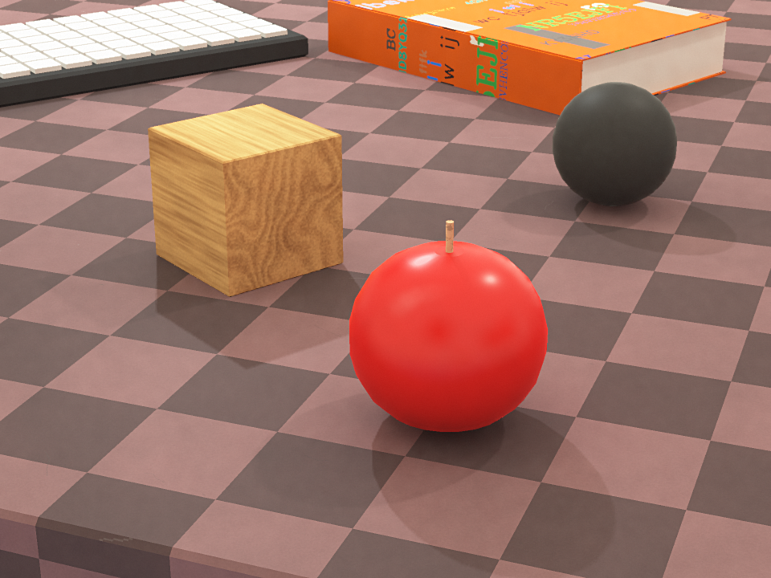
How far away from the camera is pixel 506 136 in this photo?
77.1 cm

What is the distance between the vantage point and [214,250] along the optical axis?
577mm

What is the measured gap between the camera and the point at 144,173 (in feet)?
2.35

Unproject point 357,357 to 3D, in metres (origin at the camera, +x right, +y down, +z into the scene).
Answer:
(-0.009, 0.022, 0.464)

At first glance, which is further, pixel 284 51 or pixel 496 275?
pixel 284 51

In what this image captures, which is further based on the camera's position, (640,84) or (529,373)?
(640,84)

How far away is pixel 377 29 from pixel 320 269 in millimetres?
331

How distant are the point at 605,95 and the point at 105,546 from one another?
331 millimetres

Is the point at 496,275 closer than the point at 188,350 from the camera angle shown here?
Yes

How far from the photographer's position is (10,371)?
51.9 centimetres

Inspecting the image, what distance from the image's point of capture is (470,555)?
1.356 ft

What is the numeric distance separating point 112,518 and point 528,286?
148mm

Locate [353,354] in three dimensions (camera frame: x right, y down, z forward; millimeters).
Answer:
(-10, 21, 468)

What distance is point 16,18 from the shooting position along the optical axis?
1.02 metres

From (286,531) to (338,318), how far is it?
14.9cm

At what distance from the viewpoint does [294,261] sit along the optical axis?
1.946 ft

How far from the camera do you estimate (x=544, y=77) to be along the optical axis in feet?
2.65

